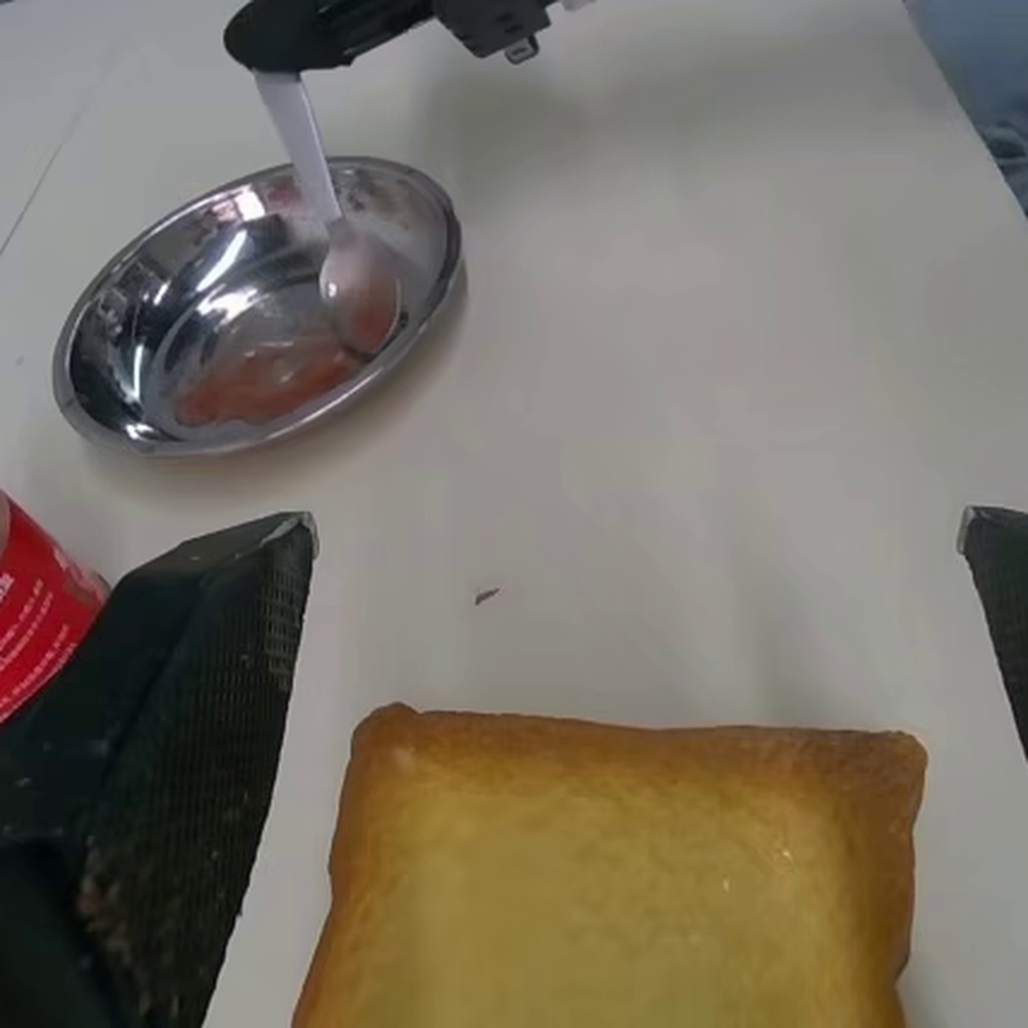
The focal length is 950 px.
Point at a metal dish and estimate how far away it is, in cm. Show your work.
Location: (234, 330)
Endpoints: (55, 391), (459, 230)
Apparent size = √((459 - 55)² + (391 - 230)²) = 435 px
Actual size ≈ 14.1 cm
Depth = focal length × actual size / apparent size = 950 × 14.1 / 435 = 30.8 cm
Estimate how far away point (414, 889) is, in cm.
18.0
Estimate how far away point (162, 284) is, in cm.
33.6
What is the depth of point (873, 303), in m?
0.292
